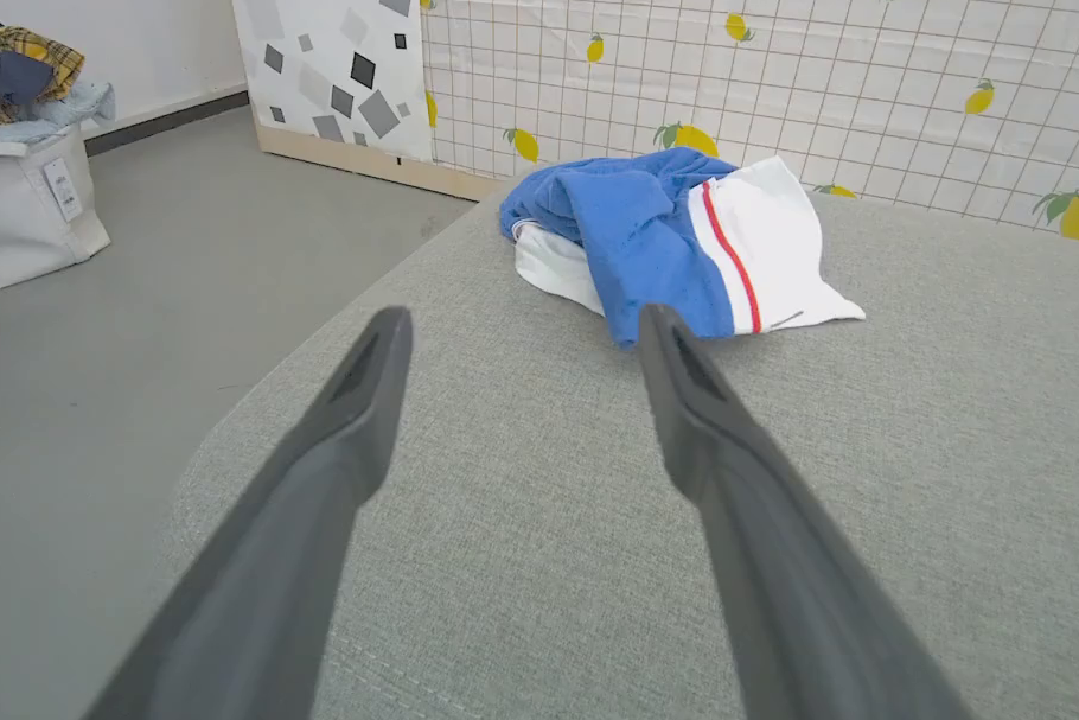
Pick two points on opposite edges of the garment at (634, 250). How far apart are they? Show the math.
Actual size ≈ 19.5 cm
Endpoints: (517, 265), (819, 227)
Size in pixels = √((819 - 517)² + (265 - 227)²) = 304 px
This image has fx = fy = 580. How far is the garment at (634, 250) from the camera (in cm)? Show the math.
Depth = focal length · actual size / size in pixels = 580 · 19.5 / 304 = 37.2 cm
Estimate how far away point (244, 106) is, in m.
1.971
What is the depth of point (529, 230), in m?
0.390
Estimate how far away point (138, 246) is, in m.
1.212
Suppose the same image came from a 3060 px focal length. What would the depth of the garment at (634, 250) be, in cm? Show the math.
Depth = focal length · actual size / size in pixels = 3060 · 19.5 / 304 = 196.3 cm
